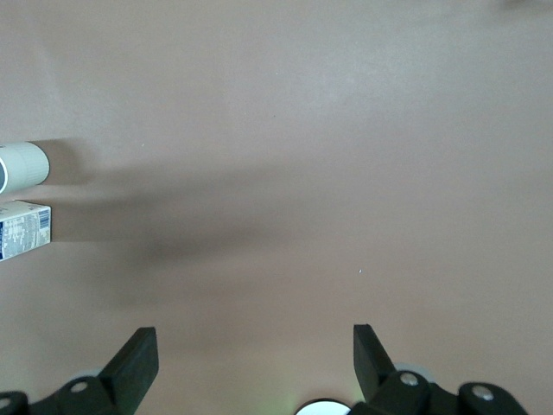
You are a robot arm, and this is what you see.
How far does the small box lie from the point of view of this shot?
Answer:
55.2 cm.
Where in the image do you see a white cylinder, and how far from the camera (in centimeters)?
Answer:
(21, 169), 51.7 cm
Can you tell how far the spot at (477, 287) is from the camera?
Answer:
59.4 cm.
